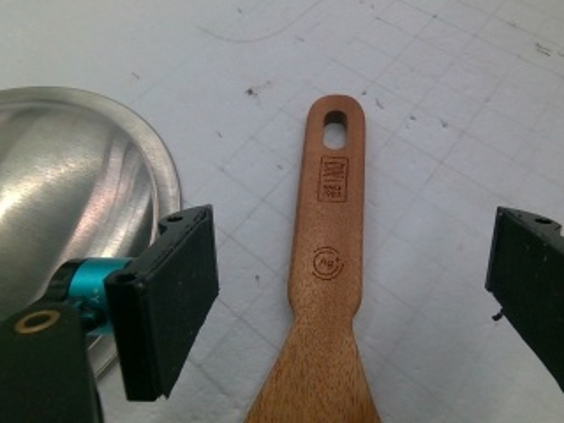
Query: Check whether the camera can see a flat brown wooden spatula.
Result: yes
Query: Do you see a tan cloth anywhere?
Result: no
